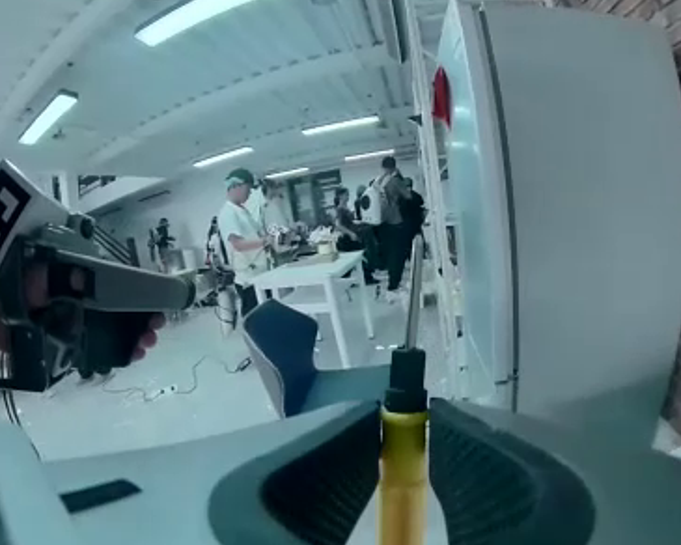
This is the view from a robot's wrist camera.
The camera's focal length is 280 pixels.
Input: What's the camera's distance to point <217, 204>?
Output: 4.381 meters.
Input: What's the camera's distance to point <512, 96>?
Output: 0.412 meters.
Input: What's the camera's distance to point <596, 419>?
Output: 0.501 meters.
